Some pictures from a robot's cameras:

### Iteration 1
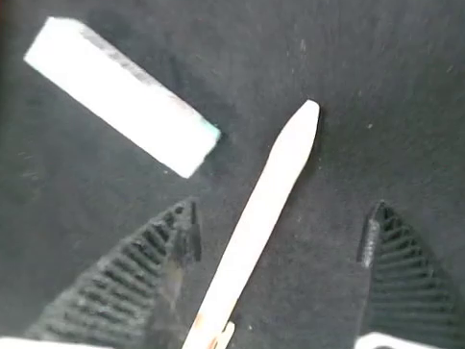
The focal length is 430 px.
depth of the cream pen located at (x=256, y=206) 15.4 cm

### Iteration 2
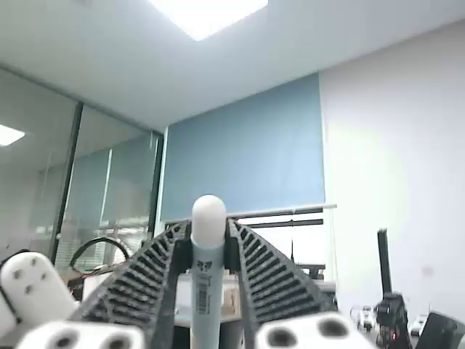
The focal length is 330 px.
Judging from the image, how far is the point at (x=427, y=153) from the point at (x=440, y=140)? 10.0 cm
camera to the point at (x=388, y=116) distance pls 207.5 cm
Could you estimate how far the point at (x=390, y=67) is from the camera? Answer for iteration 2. 211.9 cm
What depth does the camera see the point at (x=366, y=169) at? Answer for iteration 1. 14.8 cm
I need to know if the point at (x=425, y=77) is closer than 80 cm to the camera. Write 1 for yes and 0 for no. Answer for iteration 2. 0
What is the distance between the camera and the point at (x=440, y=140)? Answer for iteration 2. 185.7 cm
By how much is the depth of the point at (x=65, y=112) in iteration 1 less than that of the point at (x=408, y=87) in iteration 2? 186.9 cm
